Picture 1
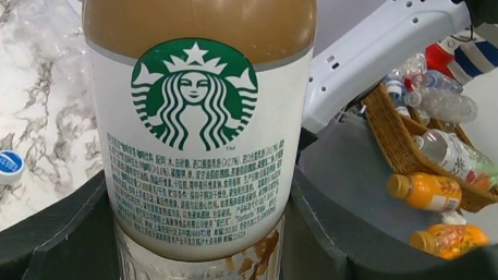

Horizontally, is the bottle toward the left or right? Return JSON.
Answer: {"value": "right"}
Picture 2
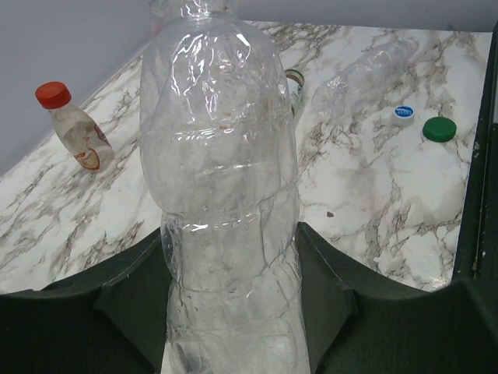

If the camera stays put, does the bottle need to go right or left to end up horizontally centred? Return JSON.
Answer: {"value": "right"}
